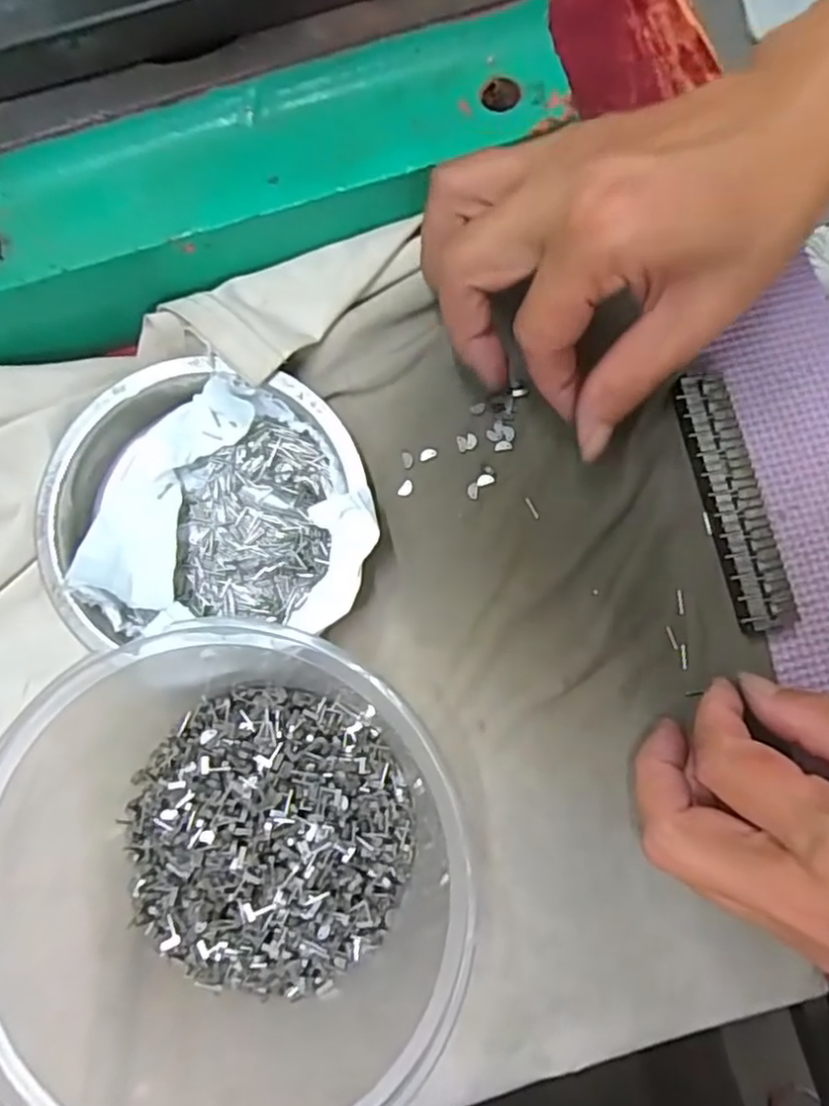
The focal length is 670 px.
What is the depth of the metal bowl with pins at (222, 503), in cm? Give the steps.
Edges: (35, 523), (379, 523)
Real span ≈ 13.3 cm
Span in the image = 379 − 35 = 344 px
Distance from the camera = focal length × real span ÷ span in the image = 670 × 13.3 ÷ 344 = 25.9 cm
